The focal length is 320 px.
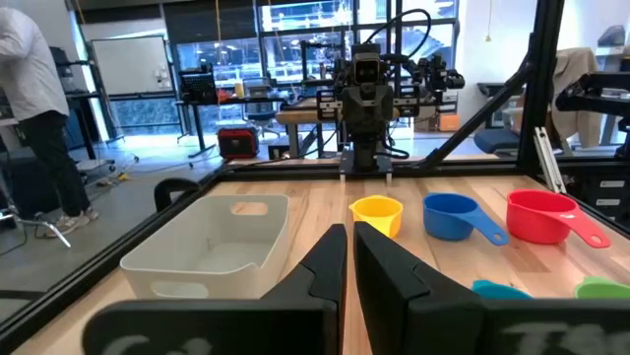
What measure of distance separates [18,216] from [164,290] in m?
3.209

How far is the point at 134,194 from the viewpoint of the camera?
339.1 centimetres

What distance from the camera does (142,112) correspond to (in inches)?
193.57

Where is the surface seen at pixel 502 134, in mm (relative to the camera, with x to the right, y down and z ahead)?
(1397, -350, 2397)

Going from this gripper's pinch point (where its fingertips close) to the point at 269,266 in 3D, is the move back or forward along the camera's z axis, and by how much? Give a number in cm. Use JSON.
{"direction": "forward", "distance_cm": 24.6}

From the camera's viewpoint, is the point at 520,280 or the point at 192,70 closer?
the point at 520,280

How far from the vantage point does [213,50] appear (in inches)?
177.93

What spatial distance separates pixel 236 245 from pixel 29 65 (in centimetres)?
290.2

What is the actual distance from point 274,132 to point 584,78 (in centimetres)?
351.8

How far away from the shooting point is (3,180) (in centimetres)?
246.3

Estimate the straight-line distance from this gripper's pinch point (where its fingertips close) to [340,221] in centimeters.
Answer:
42.1

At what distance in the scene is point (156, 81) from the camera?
15.546 ft

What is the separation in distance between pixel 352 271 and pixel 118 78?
18.302ft

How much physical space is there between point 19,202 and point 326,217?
3.376 m

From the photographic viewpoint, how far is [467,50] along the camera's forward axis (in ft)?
14.255

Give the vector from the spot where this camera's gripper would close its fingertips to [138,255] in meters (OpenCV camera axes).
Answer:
(-0.207, 0.063, 0.237)

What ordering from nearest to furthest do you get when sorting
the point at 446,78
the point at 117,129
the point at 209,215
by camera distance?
the point at 209,215, the point at 446,78, the point at 117,129

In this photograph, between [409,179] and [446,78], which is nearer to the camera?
[409,179]

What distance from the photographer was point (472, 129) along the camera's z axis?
2.389 feet

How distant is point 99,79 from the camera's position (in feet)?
15.501

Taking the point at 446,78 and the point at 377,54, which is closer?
the point at 377,54

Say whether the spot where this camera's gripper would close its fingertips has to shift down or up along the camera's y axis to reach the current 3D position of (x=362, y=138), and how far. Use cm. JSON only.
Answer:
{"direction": "up", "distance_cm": 11.5}

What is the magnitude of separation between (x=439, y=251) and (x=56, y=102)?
3144 mm

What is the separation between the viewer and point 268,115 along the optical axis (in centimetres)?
455.4

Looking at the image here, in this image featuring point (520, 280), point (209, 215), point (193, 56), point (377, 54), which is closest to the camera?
point (520, 280)

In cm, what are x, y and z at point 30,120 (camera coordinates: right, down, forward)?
(-221.6, -46.2, 242.6)

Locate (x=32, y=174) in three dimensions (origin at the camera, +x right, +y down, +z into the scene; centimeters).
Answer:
(-251.7, -6.1, 278.4)
